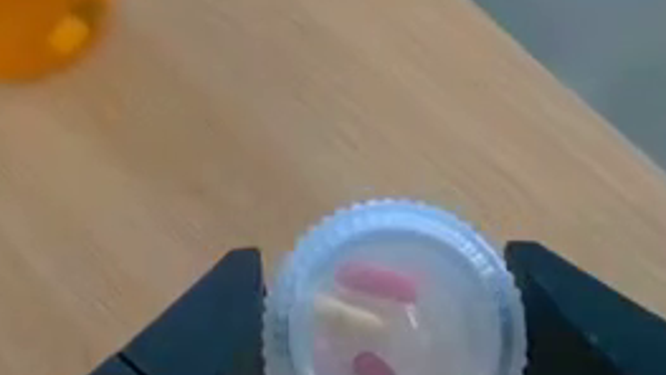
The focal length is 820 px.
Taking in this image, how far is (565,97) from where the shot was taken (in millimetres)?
189

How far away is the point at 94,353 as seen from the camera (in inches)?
6.09

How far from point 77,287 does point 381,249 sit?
85 millimetres

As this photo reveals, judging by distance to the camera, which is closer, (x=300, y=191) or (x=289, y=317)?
(x=289, y=317)

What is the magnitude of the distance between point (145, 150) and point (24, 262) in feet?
0.11

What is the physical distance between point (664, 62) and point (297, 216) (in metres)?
0.98

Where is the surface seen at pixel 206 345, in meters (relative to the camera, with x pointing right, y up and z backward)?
(-0.012, -0.015, -0.078)

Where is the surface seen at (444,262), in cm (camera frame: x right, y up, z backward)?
(1.2, -0.8, -9.3)

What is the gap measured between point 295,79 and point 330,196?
2.8 centimetres

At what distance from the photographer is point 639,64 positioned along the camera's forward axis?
103.4 cm

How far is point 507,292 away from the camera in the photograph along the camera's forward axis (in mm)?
95

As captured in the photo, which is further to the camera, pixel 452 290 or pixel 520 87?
pixel 520 87

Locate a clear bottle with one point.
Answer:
(391, 338)

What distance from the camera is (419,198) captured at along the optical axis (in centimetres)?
17.5

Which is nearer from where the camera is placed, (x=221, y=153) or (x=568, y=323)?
(x=568, y=323)

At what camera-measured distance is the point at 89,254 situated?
0.16 metres

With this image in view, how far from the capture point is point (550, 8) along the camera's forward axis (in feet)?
3.40

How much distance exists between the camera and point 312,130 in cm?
17.6
